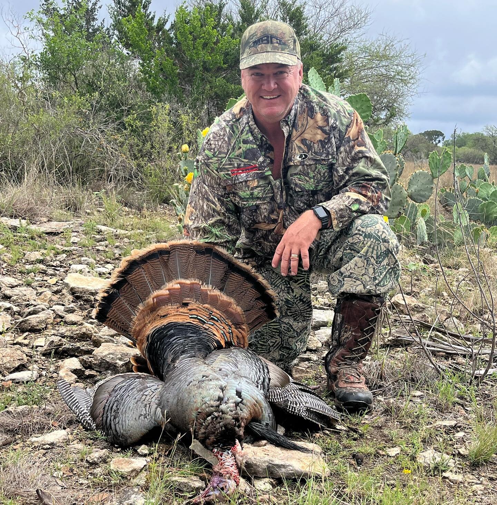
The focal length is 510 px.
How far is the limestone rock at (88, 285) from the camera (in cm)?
462.5
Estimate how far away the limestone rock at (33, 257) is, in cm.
534.8
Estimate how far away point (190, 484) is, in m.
2.203
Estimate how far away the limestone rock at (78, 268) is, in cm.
519.1
